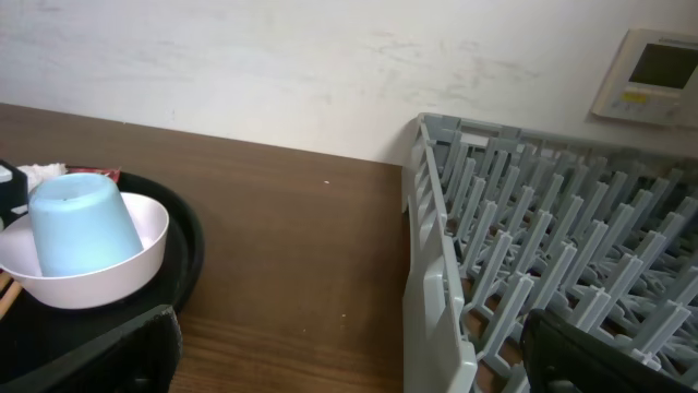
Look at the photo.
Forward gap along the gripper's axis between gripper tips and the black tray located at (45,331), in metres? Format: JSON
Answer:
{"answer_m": 0.126}
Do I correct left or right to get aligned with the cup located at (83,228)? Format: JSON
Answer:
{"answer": "left"}
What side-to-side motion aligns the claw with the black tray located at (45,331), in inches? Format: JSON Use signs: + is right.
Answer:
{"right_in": -9.0}
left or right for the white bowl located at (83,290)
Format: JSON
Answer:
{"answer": "left"}
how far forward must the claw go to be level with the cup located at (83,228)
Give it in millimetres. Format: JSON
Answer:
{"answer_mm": 156}
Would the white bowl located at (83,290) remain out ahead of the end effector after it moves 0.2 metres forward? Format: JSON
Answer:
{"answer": false}
